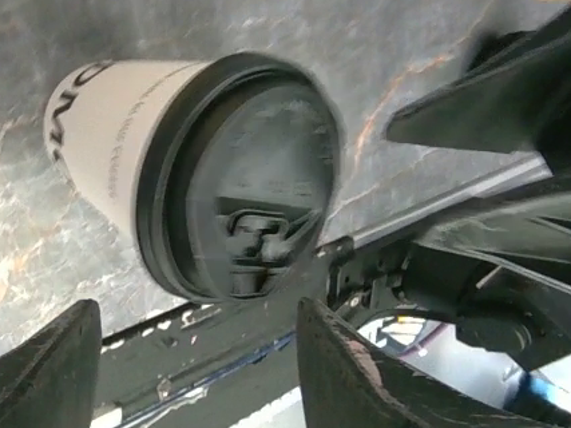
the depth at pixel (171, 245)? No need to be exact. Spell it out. one hundred eighty-two millimetres
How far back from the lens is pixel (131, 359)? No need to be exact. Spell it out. three hundred thirty-eight millimetres
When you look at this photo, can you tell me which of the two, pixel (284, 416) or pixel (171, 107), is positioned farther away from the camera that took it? pixel (284, 416)
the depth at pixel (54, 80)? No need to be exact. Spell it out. two hundred fifty-five millimetres
